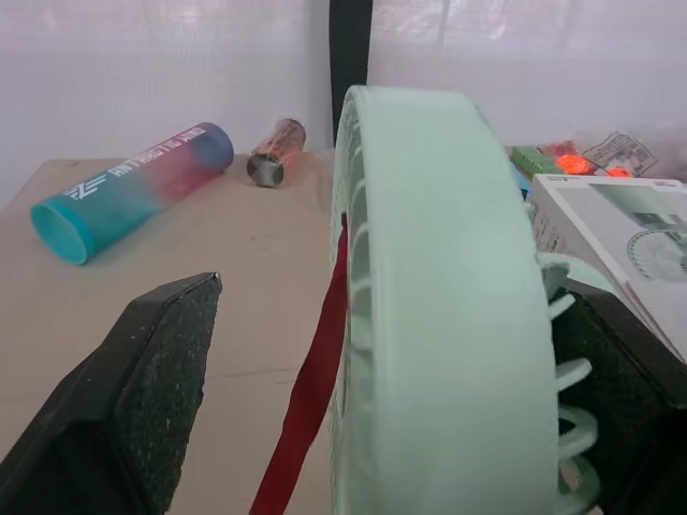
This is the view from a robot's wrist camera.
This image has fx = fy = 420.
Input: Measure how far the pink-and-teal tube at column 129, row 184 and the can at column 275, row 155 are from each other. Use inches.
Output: It comes to 6.7 in.
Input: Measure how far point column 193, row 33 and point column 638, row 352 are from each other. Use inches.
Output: It comes to 25.9 in.
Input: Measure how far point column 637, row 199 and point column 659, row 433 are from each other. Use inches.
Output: It comes to 15.4 in.
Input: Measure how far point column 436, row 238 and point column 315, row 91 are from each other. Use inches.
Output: It comes to 25.7 in.
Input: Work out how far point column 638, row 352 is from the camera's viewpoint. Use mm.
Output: About 62 mm from the camera.
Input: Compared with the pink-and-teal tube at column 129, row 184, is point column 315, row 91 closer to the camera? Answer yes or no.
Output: no
